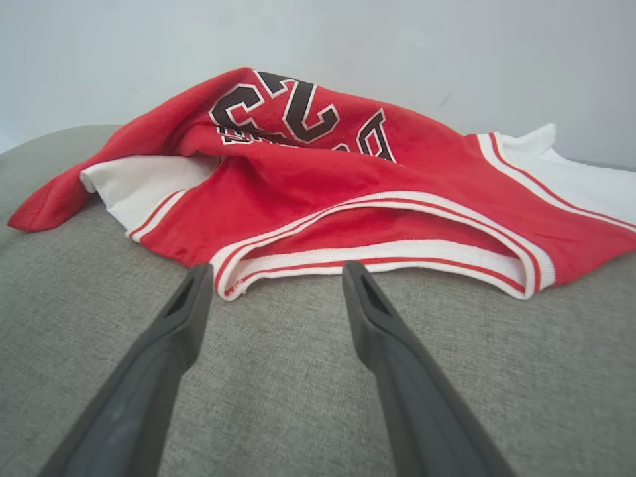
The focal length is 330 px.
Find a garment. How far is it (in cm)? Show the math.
Location: (278, 177)
Edge pixels: (93, 157), (618, 255)
Apparent size = √((618 - 93)² + (255 - 157)²) = 534 px
Actual size ≈ 31.3 cm
Depth = focal length × actual size / apparent size = 330 × 31.3 / 534 = 19.3 cm
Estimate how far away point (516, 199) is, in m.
0.190
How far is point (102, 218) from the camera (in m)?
0.237
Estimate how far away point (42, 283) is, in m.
0.194
